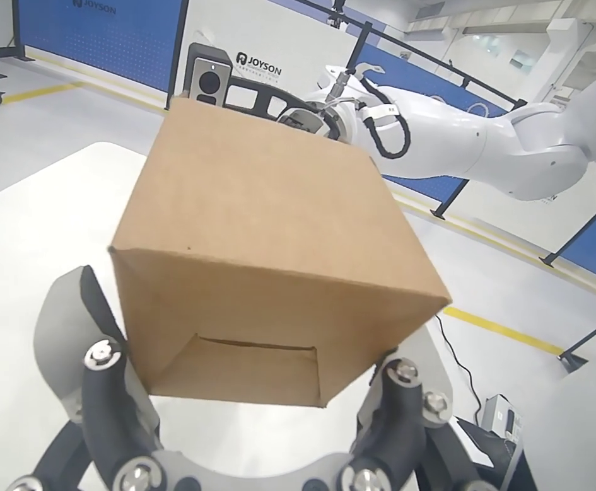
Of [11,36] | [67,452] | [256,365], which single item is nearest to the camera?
[67,452]

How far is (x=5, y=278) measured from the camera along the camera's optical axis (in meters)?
0.268

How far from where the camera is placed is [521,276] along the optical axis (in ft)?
9.446

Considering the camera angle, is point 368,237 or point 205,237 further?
point 368,237

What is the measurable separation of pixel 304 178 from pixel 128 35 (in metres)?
3.338

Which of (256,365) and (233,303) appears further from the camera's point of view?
(256,365)

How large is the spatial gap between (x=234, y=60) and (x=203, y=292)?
303.4 centimetres

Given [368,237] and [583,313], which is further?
[583,313]

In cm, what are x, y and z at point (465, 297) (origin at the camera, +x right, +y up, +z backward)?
(113.3, -35.7, -216.2)

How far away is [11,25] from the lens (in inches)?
94.59

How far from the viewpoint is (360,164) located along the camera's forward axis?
12.8cm

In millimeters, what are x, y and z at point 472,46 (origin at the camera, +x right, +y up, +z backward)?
(2409, 2751, -4639)

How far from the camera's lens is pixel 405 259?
3.49 inches

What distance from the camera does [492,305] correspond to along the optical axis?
7.300 ft

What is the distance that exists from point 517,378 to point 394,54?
251.2 centimetres

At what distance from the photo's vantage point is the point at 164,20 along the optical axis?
8.070 feet

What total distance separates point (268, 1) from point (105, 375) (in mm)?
3004

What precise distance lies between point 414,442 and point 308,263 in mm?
51

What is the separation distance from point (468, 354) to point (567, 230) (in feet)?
9.273

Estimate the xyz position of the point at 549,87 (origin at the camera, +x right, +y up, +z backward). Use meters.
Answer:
(2.864, 1.794, -3.809)

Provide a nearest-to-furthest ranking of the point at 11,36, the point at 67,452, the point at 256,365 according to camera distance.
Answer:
1. the point at 67,452
2. the point at 256,365
3. the point at 11,36

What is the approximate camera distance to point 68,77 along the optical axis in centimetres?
258.0

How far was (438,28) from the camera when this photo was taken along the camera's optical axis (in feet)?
16.533
